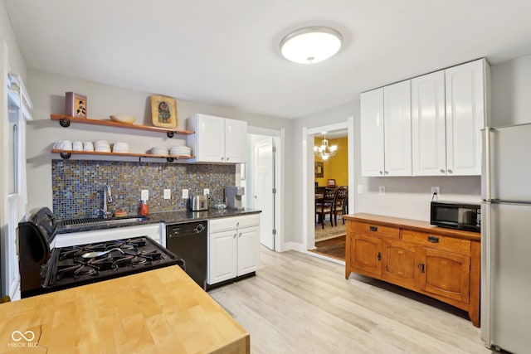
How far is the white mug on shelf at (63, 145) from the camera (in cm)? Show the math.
Opposite edges: (52, 146), (72, 146)
Actual span: about 18.7 cm
Span in the image = 72 - 52 = 20 px
Focal length: about 250 px
Depth = focal length * actual span / span in the image = 250 * 18.7 / 20 = 233.8 cm
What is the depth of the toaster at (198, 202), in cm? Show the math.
Opposite edges: (189, 202), (208, 202)
Actual span: about 25.4 cm
Span in the image = 208 - 189 = 19 px
Depth = focal length * actual span / span in the image = 250 * 25.4 / 19 = 334.2 cm
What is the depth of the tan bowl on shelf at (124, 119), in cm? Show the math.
Opposite edges: (109, 117), (135, 120)
Actual span: about 29.1 cm
Span in the image = sqrt((135 - 109)^2 + (120 - 117)^2) = 26 px
Depth = focal length * actual span / span in the image = 250 * 29.1 / 26 = 279.8 cm
